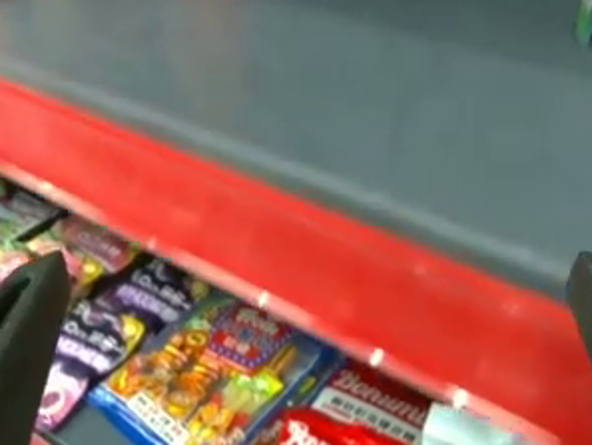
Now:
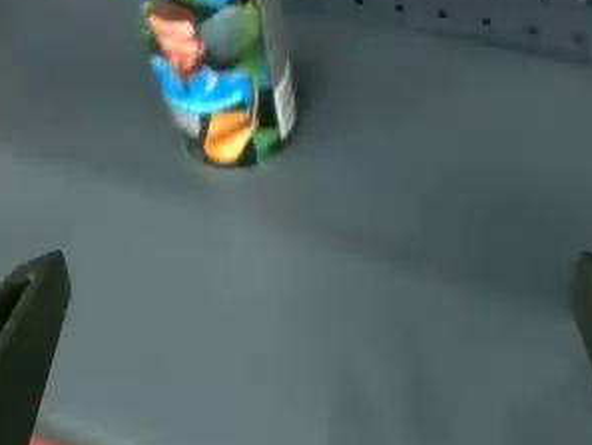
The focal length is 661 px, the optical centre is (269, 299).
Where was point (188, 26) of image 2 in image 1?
out of view
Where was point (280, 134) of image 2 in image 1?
out of view
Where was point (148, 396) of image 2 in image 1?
out of view
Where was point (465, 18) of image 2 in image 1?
out of view
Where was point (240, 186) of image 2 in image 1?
out of view
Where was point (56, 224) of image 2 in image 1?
[427, 71]
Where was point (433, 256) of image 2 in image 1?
out of view
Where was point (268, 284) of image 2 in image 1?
out of view
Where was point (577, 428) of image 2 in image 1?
out of view
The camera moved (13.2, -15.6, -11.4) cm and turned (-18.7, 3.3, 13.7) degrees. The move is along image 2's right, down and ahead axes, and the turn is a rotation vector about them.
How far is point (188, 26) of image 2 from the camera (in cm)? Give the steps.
Match in image 1: out of view, so can't triangulate
Estimated depth ≈ 26.4 cm
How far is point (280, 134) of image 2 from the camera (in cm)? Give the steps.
Match in image 1: out of view, so can't triangulate
Estimated depth ≈ 34.2 cm
